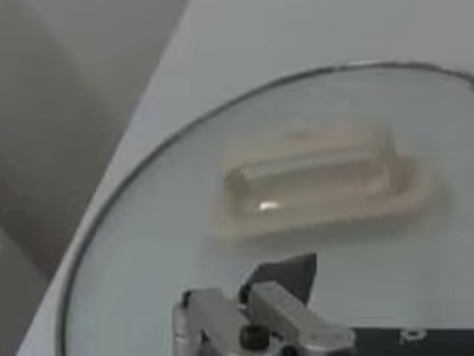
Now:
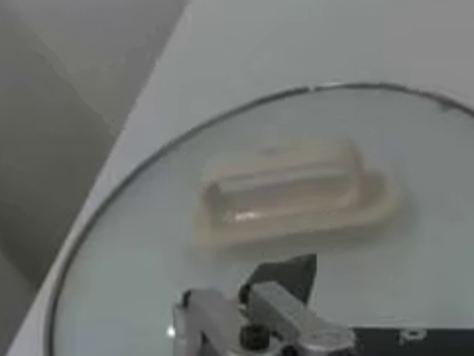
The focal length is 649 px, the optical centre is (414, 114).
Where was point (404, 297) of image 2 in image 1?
[442, 291]
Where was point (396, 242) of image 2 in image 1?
[431, 231]
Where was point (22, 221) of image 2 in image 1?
[34, 211]
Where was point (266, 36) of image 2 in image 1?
[284, 16]
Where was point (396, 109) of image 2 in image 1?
[424, 89]
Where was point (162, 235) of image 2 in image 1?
[179, 224]
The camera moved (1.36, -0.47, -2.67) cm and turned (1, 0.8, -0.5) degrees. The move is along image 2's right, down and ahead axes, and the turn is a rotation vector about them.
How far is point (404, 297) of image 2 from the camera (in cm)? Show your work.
Same point in image 1: (442, 291)
Lens distortion: small
With the camera's turn undone = (442, 291) rotated by (-1, -0.8, 0.5) degrees = (431, 303)
Shift in x = 431 − 404 = 27 px
Pixels from centre = 431 − 414 = 17 px
Depth = (focal length × move right − pixels from centre × move ahead) ÷ shift = (649 × 1.36 − 17 × (-2.67)) ÷ 27 = (882.64 − (-45.39)) ÷ 27 = 928.03 ÷ 27 = 34.4 cm
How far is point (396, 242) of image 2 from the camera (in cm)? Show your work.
Same point in image 1: (431, 231)
Lens distortion: small
With the camera's turn undone = (431, 231) rotated by (-1, -0.8, 0.5) degrees = (421, 243)
Shift in x = 421 − 396 = 25 px
Pixels from centre = 421 − 414 = 7 px
Depth = (focal length × move right − pixels from centre × move ahead) ÷ shift = (649 × 1.36 − 7 × (-2.67)) ÷ 25 = (882.64 − (-18.69)) ÷ 25 = 901.33 ÷ 25 = 36.1 cm
